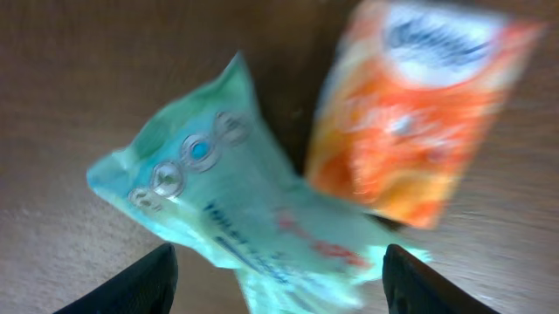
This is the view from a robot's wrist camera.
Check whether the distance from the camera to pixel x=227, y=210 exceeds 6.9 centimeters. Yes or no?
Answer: Yes
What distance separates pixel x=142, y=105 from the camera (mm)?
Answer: 150 millimeters
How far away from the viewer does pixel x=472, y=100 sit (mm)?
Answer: 94 millimeters
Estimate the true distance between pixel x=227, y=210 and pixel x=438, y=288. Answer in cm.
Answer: 7.8 centimeters
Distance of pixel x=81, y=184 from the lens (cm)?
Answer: 16.8 centimeters
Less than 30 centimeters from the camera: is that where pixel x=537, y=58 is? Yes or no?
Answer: Yes
